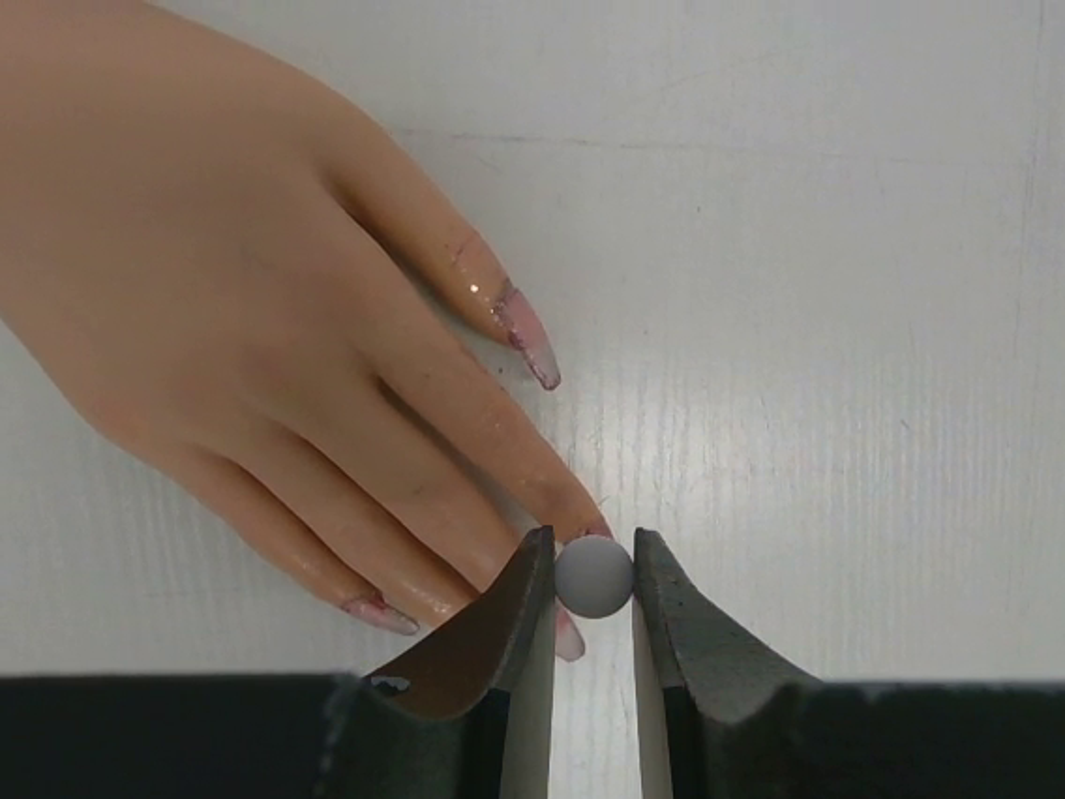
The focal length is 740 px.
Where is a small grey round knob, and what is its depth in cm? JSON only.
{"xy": [597, 580], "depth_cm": 13.1}
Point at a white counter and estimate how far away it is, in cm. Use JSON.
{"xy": [900, 377], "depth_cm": 21.1}
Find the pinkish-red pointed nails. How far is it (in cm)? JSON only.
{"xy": [531, 349], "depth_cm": 17.2}
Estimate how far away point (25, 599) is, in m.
0.169
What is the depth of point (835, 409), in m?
0.207
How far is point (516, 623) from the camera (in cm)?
9.6
